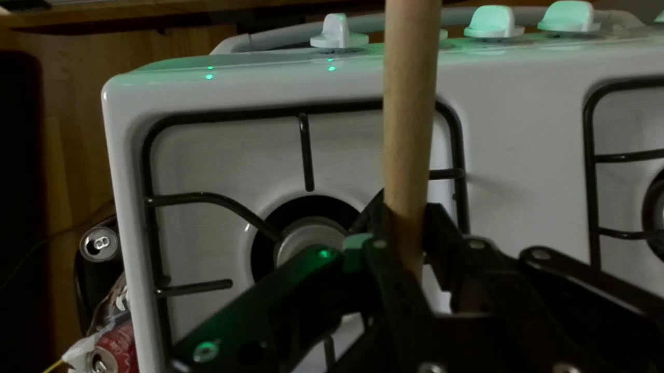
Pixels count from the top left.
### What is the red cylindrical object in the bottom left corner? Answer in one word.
Can

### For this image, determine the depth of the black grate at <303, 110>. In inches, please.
10.7 in

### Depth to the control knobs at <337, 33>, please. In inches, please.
12.3 in

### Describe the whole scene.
A black gripper holds an upright stick over a white gas stove with black grates and pale knobs along its far edge. To the left of the stove are drink cans and some other clutter, with a wooden surface behind. Green light glints off the stove and part of the gripper.

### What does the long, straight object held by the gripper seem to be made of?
It seems to be made of light-coloured wood.

